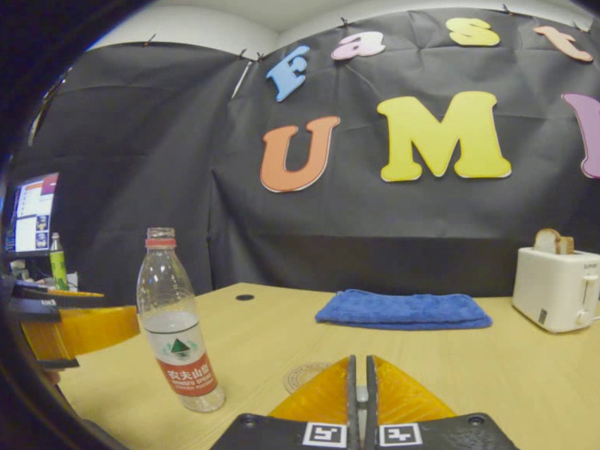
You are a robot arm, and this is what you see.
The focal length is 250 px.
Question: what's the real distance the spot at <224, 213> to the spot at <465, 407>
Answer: 1.022 meters

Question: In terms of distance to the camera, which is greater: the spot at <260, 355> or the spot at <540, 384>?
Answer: the spot at <260, 355>

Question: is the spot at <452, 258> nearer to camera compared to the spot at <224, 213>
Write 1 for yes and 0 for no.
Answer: 1

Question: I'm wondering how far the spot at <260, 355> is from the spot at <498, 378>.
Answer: 0.360 meters

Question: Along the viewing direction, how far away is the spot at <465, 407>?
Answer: 0.153 meters

